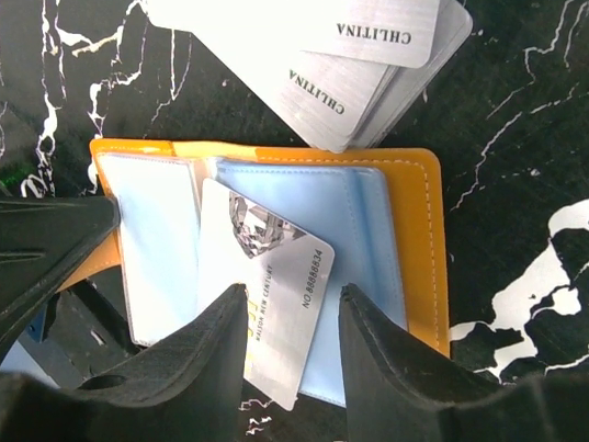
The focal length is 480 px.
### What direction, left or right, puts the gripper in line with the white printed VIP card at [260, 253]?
Left for the white printed VIP card at [260, 253].

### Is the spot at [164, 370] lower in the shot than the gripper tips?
Yes.

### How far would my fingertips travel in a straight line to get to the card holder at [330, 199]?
Approximately 33mm.

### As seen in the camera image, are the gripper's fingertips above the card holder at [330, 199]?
No.

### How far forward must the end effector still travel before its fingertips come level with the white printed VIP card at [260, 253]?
17mm more.

